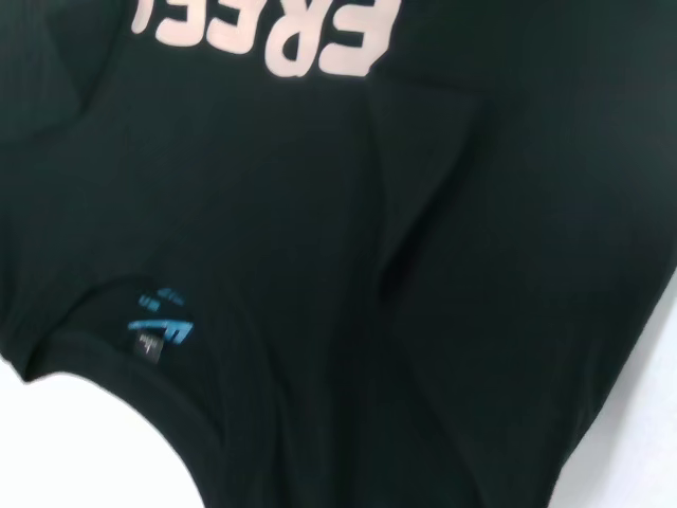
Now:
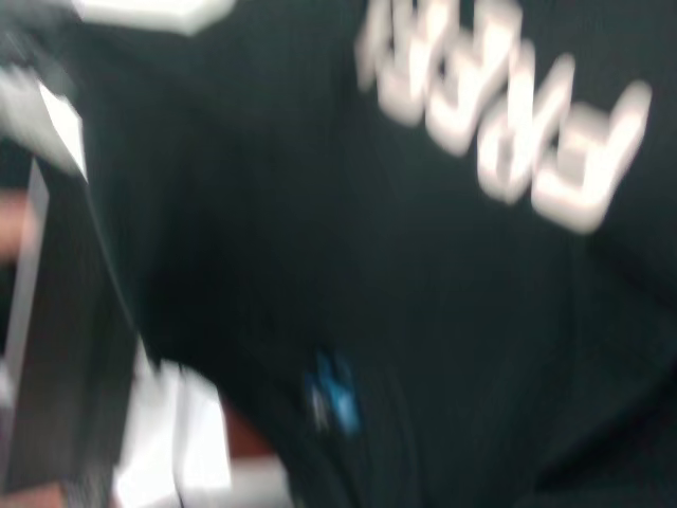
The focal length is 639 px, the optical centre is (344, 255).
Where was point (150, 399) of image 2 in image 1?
out of view
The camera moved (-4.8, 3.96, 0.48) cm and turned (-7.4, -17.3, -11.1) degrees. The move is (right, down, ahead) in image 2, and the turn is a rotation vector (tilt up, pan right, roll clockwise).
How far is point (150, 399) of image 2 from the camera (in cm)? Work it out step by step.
In image 1: out of view, so can't triangulate
Depth ≈ 92.1 cm
